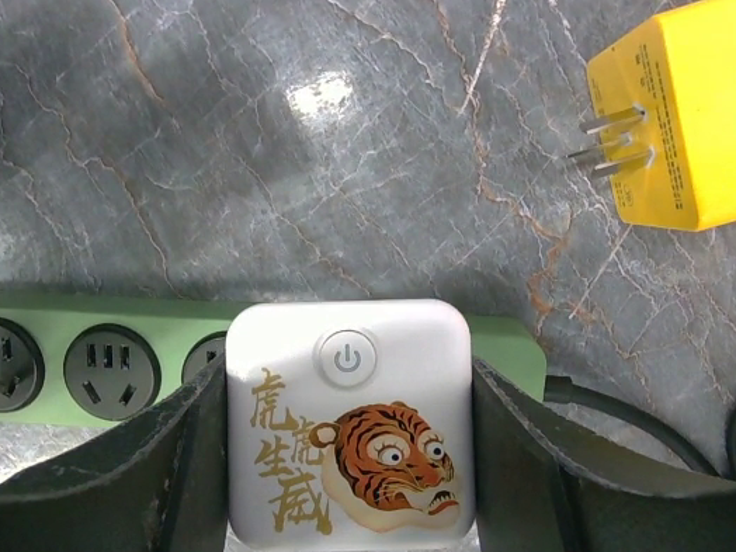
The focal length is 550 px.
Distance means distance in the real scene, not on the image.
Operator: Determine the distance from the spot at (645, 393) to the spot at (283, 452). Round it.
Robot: 6 in
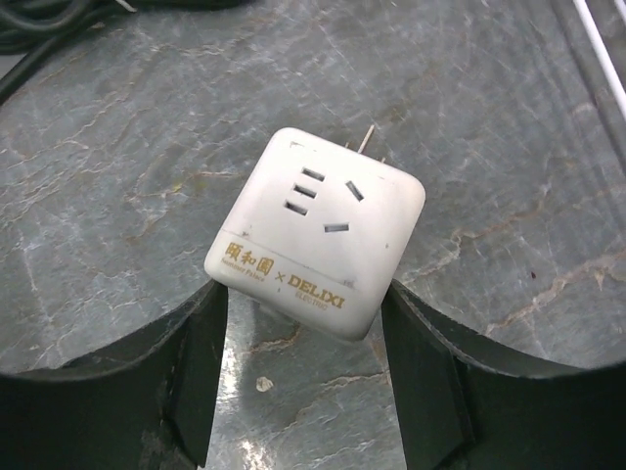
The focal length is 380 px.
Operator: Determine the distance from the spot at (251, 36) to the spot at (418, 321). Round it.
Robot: 7 in
